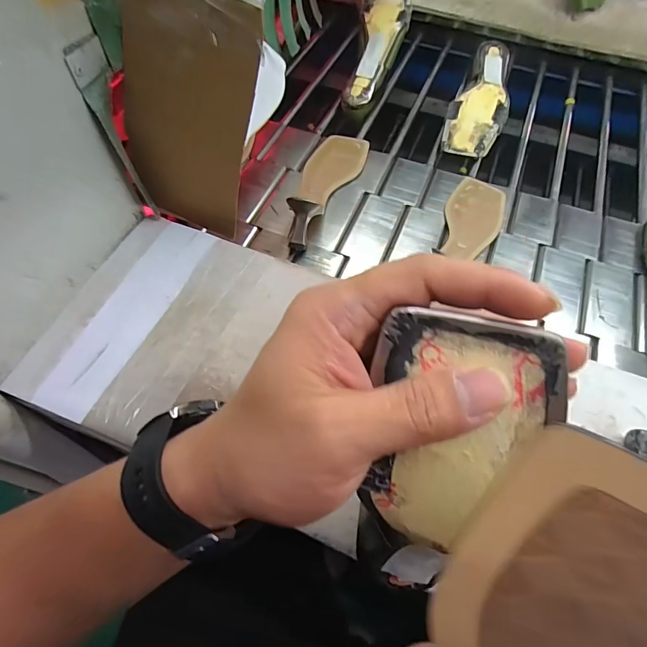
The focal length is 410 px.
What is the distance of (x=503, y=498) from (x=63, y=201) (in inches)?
16.96

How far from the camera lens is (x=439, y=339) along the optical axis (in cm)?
15.0

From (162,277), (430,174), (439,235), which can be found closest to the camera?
(162,277)

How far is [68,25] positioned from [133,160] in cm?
13.4

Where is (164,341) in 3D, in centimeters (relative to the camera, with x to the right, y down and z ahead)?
(-16.2, 1.8, 42.1)

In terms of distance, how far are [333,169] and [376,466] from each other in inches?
21.20

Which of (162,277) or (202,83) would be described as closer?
(202,83)

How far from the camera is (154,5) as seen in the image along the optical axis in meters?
0.358

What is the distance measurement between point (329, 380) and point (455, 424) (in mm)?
45

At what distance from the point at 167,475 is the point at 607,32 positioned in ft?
3.532

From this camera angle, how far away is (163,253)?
0.466m

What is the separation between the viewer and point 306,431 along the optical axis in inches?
5.40

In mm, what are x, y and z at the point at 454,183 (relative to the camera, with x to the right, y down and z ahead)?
(199, -212, 628)

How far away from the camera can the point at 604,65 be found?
0.827 metres

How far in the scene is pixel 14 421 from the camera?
15.53 inches

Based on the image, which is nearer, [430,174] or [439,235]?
[439,235]

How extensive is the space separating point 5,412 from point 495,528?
428 mm

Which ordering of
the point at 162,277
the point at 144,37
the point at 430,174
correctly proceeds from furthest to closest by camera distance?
the point at 430,174, the point at 162,277, the point at 144,37

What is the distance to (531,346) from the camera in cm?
14.6

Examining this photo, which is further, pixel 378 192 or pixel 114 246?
pixel 378 192

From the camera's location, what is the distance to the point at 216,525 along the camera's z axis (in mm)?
179

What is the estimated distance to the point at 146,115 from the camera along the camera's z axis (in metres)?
0.424

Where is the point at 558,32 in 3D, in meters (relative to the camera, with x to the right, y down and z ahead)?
(0.460, -0.570, 0.809)
